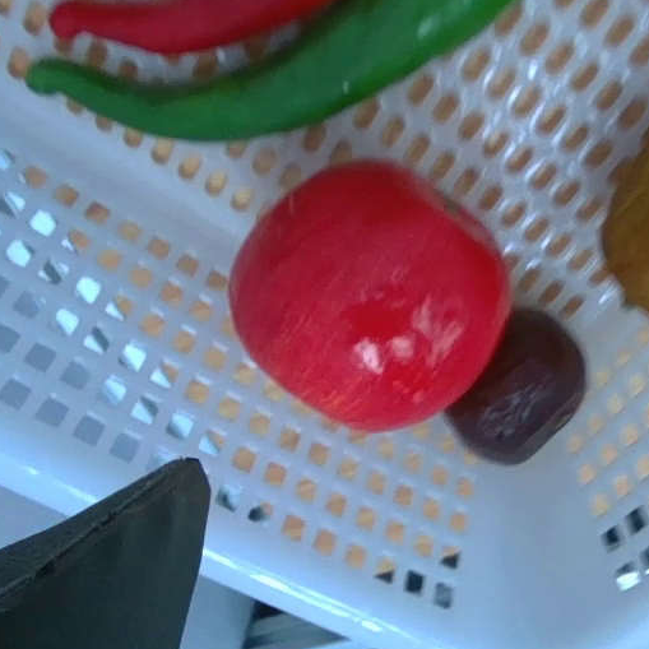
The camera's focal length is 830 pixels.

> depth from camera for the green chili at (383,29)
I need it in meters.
0.216
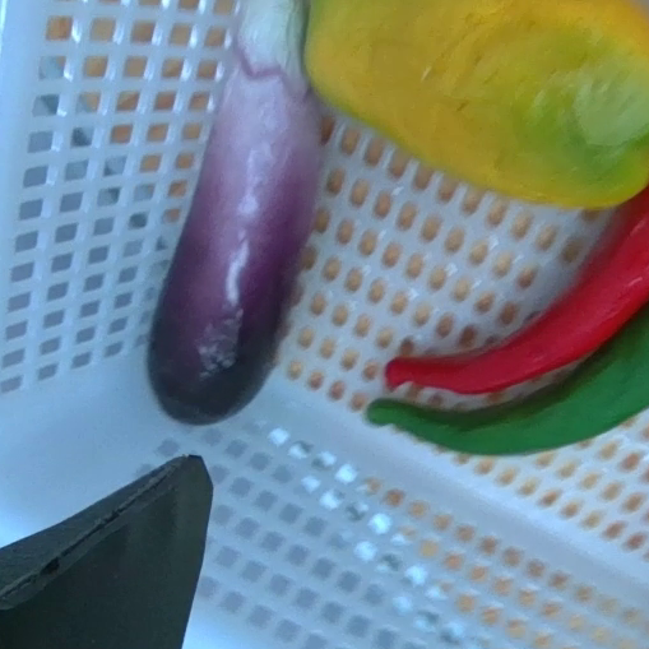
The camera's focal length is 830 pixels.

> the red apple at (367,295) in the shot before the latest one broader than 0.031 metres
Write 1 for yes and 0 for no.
1
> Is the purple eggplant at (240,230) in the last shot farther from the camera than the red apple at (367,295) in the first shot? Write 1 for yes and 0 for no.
1
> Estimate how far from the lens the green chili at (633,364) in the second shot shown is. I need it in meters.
0.268
